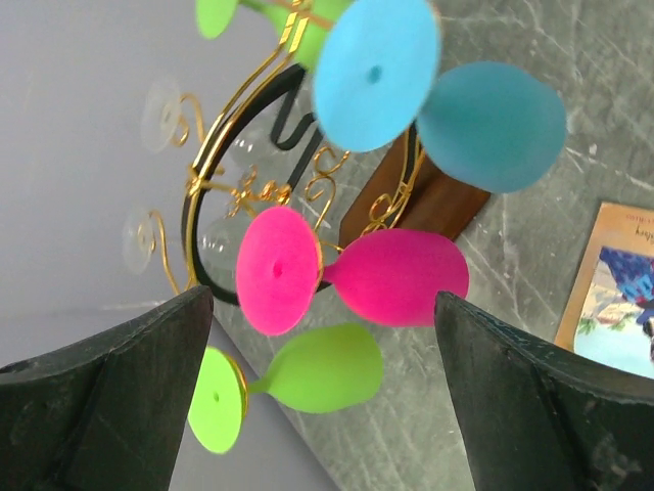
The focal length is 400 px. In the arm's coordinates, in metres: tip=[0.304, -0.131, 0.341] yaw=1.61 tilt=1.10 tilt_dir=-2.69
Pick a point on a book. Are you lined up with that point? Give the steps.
Book: pixel (607, 322)
Going straight down, the gripper lands at: (532, 288)
Offset right in the image ≈ 0.062 m
Offset up in the image ≈ -0.030 m
Image right, in the arm's axes = (cos(yaw), sin(yaw)) = (cos(1.61), sin(1.61)) = (-0.039, 0.999)
Image up, in the arm's axes = (-sin(yaw), cos(yaw)) = (-0.999, -0.039)
Move = offset right · image right + offset up · image up = 0.062 · (-0.039, 0.999) + (-0.030) · (-0.999, -0.039) = (0.028, 0.063) m
New position = tip + move = (0.304, -0.131) + (0.028, 0.063) = (0.332, -0.068) m
Distance to move = √(0.028² + 0.063²) = 0.069 m
Lined up (within 0.02 m)? 0.069 ≥ 0.02, so no
